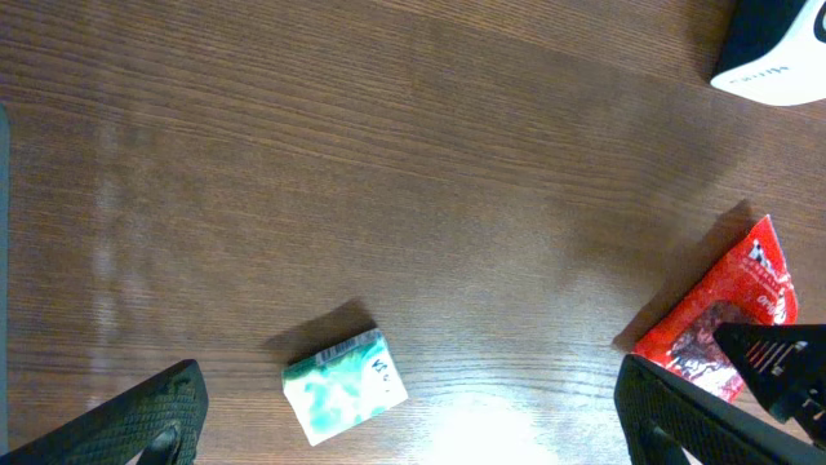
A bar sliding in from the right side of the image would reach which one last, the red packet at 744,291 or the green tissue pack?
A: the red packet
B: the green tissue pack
B

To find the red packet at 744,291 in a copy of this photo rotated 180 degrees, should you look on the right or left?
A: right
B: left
B

